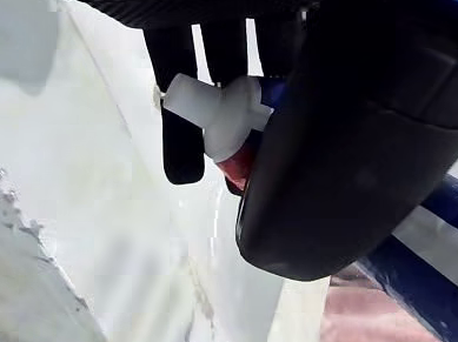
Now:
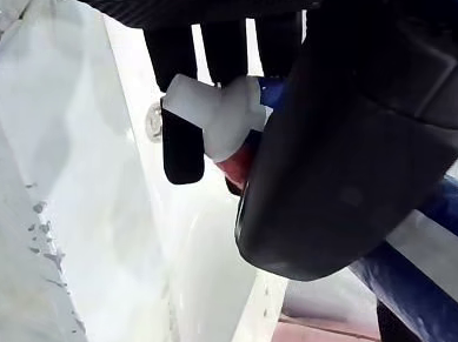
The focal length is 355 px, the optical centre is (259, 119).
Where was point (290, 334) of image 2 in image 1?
[347, 296]
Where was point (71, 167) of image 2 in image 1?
[32, 131]
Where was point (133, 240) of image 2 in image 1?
[133, 208]
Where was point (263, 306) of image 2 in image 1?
hidden
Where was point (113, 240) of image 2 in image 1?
[106, 209]
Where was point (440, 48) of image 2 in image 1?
on the gripper
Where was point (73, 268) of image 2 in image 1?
[57, 240]
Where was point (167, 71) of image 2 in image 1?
on the gripper
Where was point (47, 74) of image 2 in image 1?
out of view
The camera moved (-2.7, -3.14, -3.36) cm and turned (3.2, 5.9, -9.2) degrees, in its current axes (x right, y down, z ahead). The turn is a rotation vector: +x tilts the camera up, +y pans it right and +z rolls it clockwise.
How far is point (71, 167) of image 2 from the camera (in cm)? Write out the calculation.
Match in image 1: (32, 131)
Lens distortion: small
Without the rotation = (32, 131) rotated by (-3.2, -5.9, 9.2) degrees = (-24, 110)
Shift in x = -24 - 71 = -95 px
Pixels from centre = -24 - 259 = -283 px
Depth = (focal length * move right - pixels from centre * move ahead) / shift = (355 * (-2.7) - (-283) * (-3.36)) / (-95) = (-958.5 - 950.88) / (-95) = -1909.38 / (-95) = 20.1 cm
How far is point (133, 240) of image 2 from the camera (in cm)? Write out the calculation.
Match in image 1: (133, 208)
Lens distortion: small
Without the rotation = (133, 208) rotated by (-3.2, -5.9, 9.2) degrees = (73, 208)
Shift in x = 73 - 133 = -60 px
Pixels from centre = 73 - 259 = -186 px
Depth = (focal length * move right - pixels from centre * move ahead) / shift = (355 * (-2.7) - (-186) * (-3.36)) / (-60) = (-958.5 - 624.96) / (-60) = -1583.46 / (-60) = 26.4 cm
